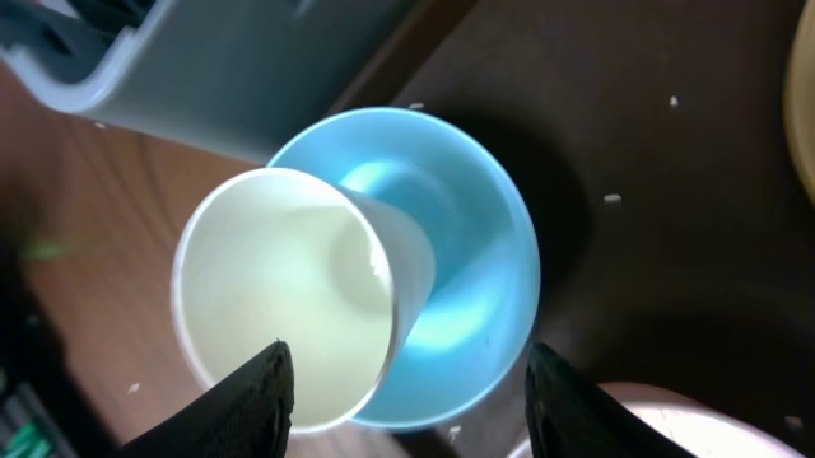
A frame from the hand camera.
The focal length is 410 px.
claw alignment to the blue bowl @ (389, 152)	0.7 centimeters to the left, then 2.7 centimeters up.
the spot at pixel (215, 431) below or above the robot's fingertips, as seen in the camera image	Below.
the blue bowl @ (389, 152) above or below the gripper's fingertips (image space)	Above.
